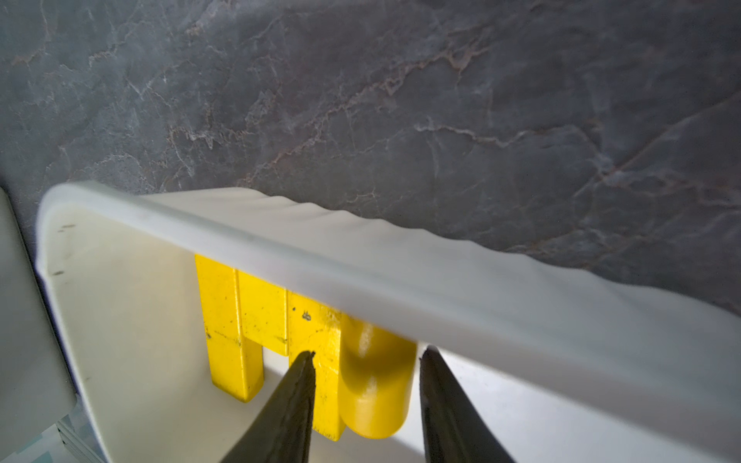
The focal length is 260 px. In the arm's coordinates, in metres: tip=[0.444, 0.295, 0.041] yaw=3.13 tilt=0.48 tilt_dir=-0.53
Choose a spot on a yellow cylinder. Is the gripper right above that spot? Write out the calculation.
Yellow cylinder: at (375, 401)
Spot straight below the gripper: (365, 372)
Offset right in the image ≈ 0.007 m
Offset up in the image ≈ -0.004 m
Image right, in the arm's axes = (cos(yaw), sin(yaw)) = (cos(3.13), sin(3.13)) = (-1.000, 0.012)
Image up, in the arm's axes = (-sin(yaw), cos(yaw)) = (-0.012, -1.000)
Move = offset right × image right + offset up × image up = 0.007 × (-1.000, 0.012) + (-0.004) × (-0.012, -1.000) = (-0.007, 0.004) m
New position = tip + move = (0.444, 0.295) + (-0.007, 0.004) = (0.437, 0.299) m
Length of the move = √((-0.007)² + 0.004²) = 0.008 m
Lined up (within 0.02 m)? 0.008 < 0.02, so yes
